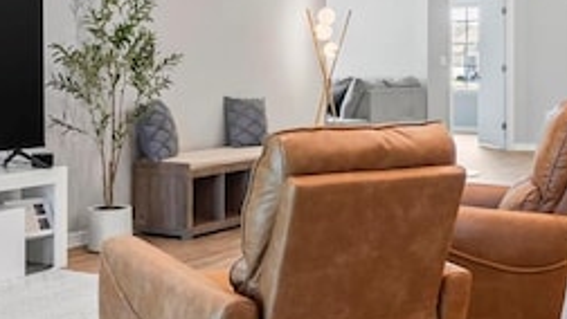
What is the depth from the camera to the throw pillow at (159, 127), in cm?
659.0
